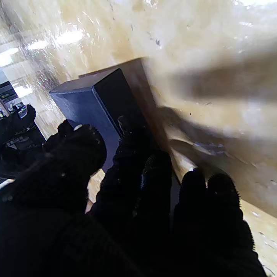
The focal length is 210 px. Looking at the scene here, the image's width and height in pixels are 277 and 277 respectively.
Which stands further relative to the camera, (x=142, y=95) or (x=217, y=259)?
(x=142, y=95)

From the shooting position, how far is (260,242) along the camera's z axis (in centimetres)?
15.6

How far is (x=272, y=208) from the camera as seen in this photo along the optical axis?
0.424ft

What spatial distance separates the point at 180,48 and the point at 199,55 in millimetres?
13

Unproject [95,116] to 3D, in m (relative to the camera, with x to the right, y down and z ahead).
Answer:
(-0.033, -0.017, 0.164)

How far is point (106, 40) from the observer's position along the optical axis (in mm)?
168

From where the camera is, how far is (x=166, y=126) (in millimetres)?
168

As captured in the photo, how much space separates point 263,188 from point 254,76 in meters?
0.07

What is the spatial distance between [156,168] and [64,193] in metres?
0.07

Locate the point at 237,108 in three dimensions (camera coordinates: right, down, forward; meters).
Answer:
(0.052, -0.016, 0.111)

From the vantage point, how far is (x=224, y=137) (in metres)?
0.13

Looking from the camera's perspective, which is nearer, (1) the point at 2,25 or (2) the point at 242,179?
(2) the point at 242,179

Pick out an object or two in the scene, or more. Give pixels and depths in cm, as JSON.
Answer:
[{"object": "lid", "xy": [90, 104], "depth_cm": 15.6}]

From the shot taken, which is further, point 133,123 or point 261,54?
point 133,123

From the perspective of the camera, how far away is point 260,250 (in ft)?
0.53

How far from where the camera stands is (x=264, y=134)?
0.11 meters

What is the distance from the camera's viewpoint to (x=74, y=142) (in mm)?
90

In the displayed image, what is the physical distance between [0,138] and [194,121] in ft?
0.73
